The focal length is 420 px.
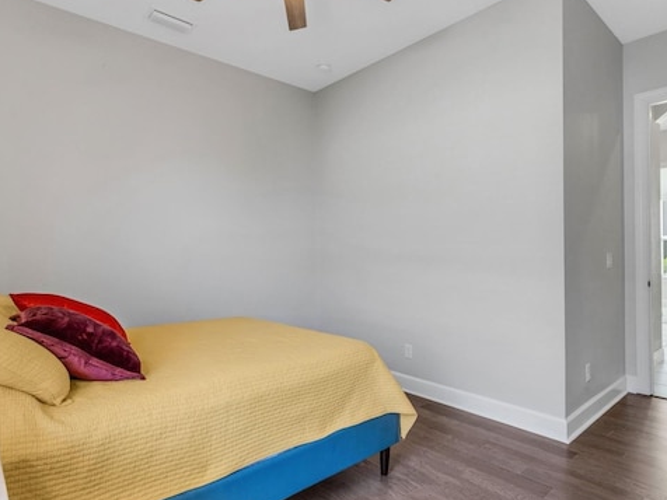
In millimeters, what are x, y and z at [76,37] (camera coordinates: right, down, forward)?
(-1772, -1465, 2907)

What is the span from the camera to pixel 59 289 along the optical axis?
9.21 ft

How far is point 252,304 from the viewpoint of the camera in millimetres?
3877

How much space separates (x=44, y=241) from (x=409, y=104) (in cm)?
284

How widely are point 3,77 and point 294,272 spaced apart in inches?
104

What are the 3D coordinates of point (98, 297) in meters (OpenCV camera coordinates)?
(-1.67, 0.34, 2.97)

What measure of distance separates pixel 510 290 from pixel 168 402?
2.22m

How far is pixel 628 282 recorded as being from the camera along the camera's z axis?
3376 millimetres

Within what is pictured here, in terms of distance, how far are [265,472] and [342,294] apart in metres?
2.47

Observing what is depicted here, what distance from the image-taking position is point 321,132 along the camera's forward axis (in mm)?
4296

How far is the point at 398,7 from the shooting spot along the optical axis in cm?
287

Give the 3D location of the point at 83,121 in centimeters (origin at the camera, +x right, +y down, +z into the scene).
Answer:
(-174, -90, 293)

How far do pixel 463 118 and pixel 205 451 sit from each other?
2676mm

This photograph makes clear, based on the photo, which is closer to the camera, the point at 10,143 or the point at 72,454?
the point at 72,454

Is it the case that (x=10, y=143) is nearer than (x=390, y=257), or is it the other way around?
(x=10, y=143)

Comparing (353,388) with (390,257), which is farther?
(390,257)

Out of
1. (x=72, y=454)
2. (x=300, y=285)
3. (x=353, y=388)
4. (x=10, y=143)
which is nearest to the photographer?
(x=72, y=454)

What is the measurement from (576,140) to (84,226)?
3.35 meters

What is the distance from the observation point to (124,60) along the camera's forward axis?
312 cm

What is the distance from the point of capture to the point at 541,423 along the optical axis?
2.63m

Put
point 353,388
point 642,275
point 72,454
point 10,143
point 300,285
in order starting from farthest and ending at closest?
1. point 300,285
2. point 642,275
3. point 10,143
4. point 353,388
5. point 72,454

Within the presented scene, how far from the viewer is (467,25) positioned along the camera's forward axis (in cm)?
301

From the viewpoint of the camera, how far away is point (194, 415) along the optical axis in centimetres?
149
